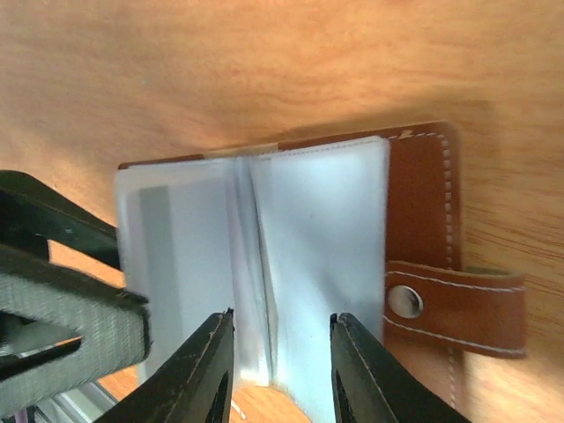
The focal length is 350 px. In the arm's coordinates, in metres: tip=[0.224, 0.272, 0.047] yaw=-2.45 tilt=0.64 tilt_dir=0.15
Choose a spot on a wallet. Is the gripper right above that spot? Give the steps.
Wallet: pixel (291, 233)
Spot straight below the gripper: (319, 303)
Offset right in the picture ≈ -0.011 m
Offset up in the picture ≈ 0.022 m
Picture right, in the arm's axes = (cos(yaw), sin(yaw)) = (cos(-2.45), sin(-2.45)) = (-0.770, -0.638)
Picture up, in the arm's axes = (-sin(yaw), cos(yaw)) = (0.638, -0.770)
Move = offset right * picture right + offset up * picture up = -0.011 * (-0.770, -0.638) + 0.022 * (0.638, -0.770) = (0.023, -0.010) m
New position = tip + move = (0.224, 0.272) + (0.023, -0.010) = (0.247, 0.262) m
Distance to move = sqrt(0.023^2 + (-0.010)^2) = 0.025 m
Lined up (within 0.02 m)? 0.025 >= 0.02, so no
